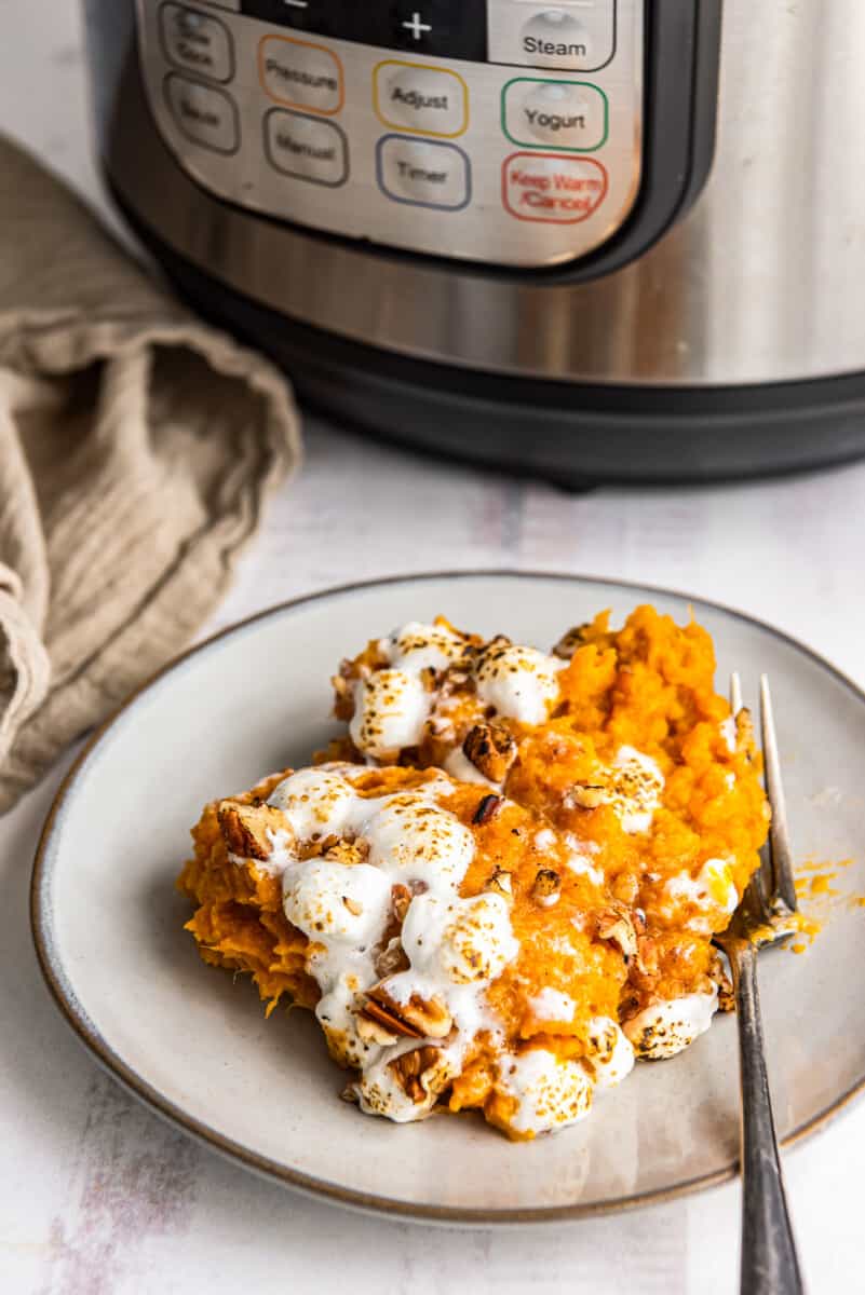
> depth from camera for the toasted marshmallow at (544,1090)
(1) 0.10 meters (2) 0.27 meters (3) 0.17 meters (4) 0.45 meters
(4)
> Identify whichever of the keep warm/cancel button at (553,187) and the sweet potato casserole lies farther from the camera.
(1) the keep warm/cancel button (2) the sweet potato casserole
(1)
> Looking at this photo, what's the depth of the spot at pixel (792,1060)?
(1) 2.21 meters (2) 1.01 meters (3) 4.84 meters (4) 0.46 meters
(4)
